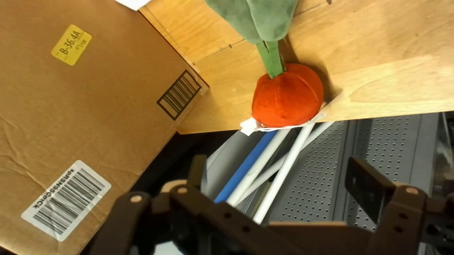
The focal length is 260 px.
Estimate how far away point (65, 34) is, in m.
0.313
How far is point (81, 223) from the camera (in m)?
0.301
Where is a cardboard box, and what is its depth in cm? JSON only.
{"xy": [106, 98], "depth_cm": 33.3}
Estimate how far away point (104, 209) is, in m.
0.318
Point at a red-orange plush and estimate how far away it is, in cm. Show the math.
Position in the image: (287, 96)
Endpoints: (253, 95), (323, 95)
Span in the image = 323 - 253 = 70 px
Physical span ≈ 7.9 cm
Depth = focal length × physical span / span in the image = 260 × 7.9 / 70 = 29.3 cm
